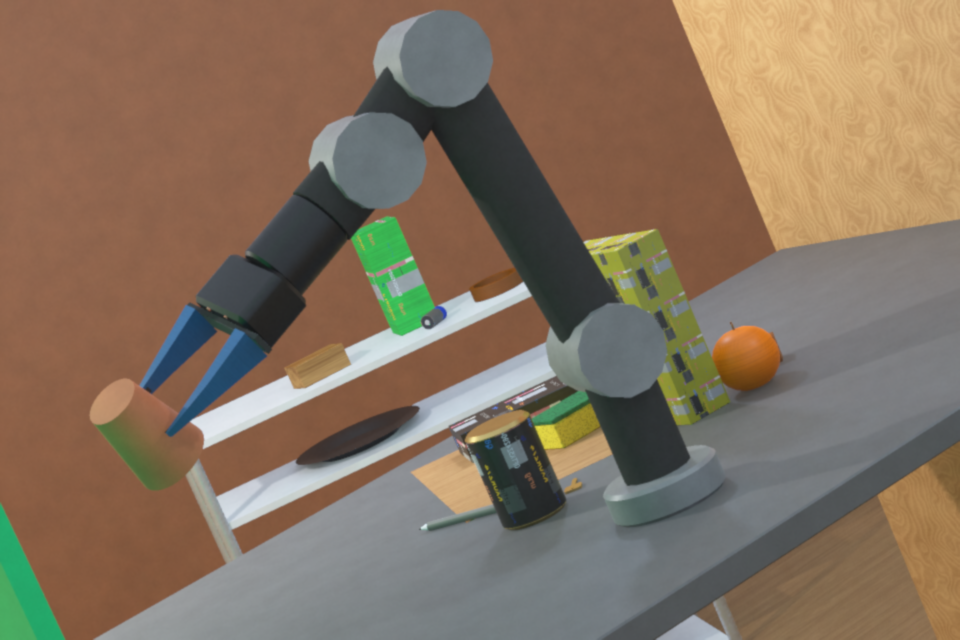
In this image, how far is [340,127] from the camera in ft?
7.947

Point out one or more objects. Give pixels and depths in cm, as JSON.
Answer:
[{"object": "cup", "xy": [146, 434], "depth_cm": 235.2}, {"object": "can", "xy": [516, 470], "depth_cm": 266.4}]

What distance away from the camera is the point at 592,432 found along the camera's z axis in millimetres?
2985

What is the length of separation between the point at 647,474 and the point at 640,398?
7.6cm

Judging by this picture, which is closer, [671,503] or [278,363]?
[671,503]

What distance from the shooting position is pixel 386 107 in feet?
7.940

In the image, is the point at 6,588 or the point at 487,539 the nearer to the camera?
the point at 6,588

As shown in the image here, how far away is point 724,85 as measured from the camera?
355.3 cm

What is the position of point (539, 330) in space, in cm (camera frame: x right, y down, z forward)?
(14.1, 2.5, 603.7)

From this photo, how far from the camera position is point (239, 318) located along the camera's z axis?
236.5 centimetres

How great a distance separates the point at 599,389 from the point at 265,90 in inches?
138.01

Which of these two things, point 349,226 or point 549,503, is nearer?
point 349,226

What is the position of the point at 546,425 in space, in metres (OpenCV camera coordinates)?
(0.078, 0.123, 2.974)

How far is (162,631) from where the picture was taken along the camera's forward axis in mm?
2928

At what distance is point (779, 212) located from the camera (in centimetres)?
357.8

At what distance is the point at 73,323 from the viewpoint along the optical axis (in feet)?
19.046

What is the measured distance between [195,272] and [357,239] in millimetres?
1592

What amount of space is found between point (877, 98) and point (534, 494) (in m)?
0.920
